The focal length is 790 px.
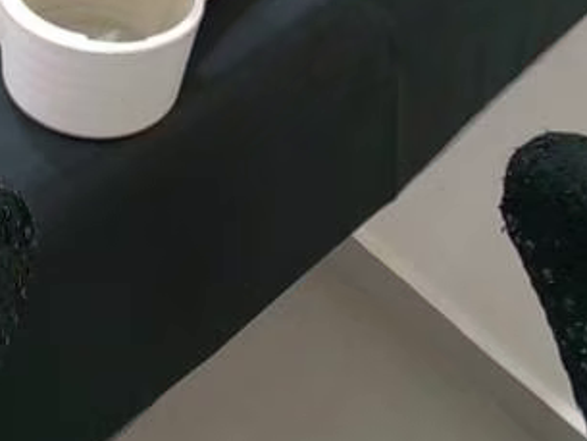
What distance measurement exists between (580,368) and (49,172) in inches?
6.10

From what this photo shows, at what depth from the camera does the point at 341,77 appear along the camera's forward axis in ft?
0.971

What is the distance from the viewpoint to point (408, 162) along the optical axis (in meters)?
0.373

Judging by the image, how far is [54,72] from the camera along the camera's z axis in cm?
19.9

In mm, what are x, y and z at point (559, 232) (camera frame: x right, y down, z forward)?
(30, 1, 94)

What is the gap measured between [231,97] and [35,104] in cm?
6.4

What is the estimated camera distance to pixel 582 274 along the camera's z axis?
90 millimetres

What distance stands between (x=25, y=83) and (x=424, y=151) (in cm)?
21.9

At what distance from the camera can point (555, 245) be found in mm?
95

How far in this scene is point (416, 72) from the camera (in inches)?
13.56

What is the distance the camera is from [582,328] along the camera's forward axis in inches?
3.56

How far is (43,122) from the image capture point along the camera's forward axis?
0.215m

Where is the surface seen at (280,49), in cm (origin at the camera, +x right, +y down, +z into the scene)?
(-0.5, -5.8, 26.5)

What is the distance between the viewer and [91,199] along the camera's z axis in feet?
0.695

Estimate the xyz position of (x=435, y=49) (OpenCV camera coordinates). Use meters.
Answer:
(0.063, -0.077, 0.352)
